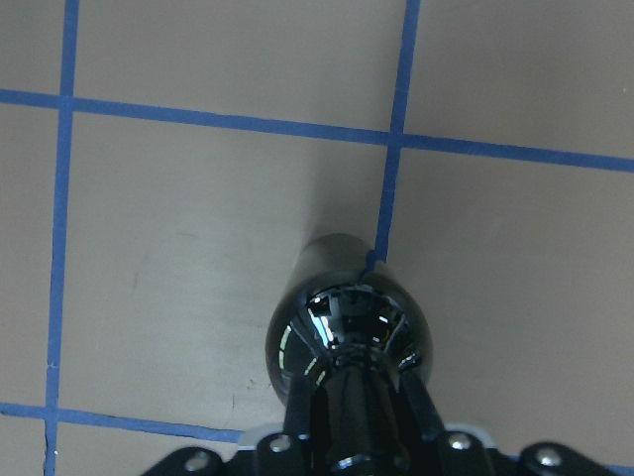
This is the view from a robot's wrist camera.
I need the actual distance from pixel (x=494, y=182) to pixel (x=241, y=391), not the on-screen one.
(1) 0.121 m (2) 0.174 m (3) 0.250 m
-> 3
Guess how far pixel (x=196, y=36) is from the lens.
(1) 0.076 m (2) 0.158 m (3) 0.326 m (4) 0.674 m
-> 3
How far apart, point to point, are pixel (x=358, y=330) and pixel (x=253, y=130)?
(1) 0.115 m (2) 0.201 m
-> 2
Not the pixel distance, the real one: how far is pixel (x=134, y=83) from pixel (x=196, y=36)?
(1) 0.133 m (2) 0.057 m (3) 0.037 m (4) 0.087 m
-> 2
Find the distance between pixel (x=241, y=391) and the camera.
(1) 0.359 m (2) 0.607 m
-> 1
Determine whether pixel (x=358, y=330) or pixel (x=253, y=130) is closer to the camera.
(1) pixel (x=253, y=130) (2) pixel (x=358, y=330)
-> 2
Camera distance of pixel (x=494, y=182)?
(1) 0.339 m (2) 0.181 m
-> 1
